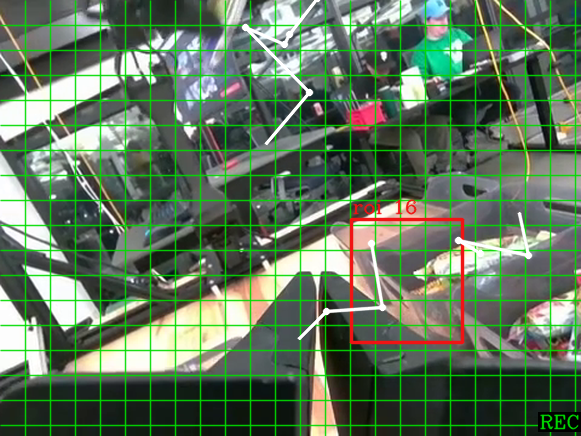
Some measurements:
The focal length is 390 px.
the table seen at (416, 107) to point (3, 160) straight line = 3.42 m
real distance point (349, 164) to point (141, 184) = 1.86 m
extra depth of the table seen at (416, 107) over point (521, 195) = 2.02 m
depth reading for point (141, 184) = 3.50 m
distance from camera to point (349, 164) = 3.37 m
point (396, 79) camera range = 2.76 m
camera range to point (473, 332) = 0.29 m
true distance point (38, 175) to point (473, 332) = 3.94 m
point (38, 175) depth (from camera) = 3.40 m
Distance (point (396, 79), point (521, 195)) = 2.55 m
